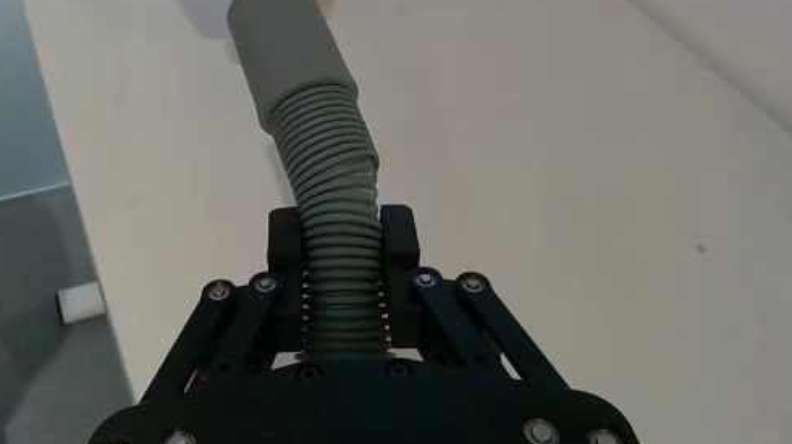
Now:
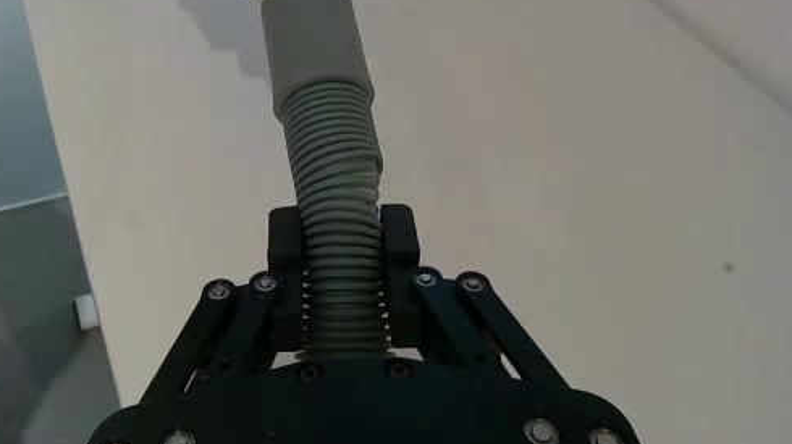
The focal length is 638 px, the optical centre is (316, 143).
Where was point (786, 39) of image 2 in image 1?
[752, 34]
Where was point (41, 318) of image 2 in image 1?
[23, 312]
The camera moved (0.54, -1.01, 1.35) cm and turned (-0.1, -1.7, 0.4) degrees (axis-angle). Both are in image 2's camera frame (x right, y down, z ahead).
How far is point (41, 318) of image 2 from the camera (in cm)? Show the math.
Match in image 1: (23, 312)
Lens distortion: small
With the camera's turn undone = (23, 312) rotated by (0.1, 1.7, -0.4) degrees = (47, 311)
Disparity in y = 311 - 318 = -7 px, too small to triangulate
Estimated depth ≈ 123.6 cm
